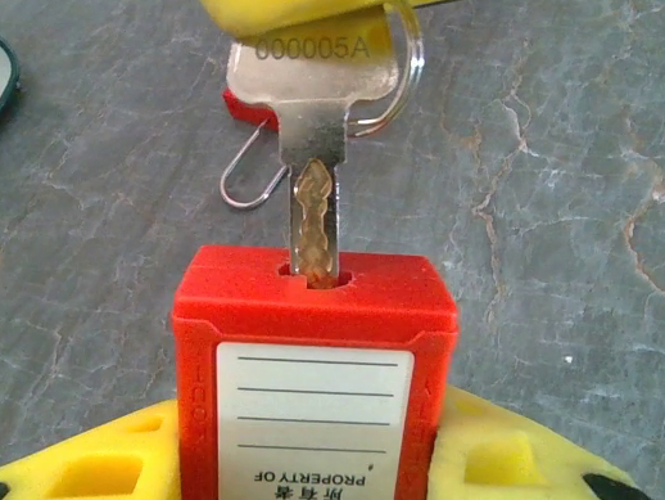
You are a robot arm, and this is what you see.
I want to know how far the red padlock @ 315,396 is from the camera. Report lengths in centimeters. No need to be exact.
The depth is 7 centimeters.

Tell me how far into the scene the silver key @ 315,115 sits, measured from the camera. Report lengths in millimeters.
Depth: 71 millimeters.

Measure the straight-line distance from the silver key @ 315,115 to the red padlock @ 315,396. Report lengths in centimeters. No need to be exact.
Looks like 4 centimeters.

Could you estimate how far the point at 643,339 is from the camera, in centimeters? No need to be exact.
The camera is 22 centimeters from the point at 643,339.

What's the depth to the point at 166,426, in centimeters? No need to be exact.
About 8 centimeters from the camera.

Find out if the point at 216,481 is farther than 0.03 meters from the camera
Yes.

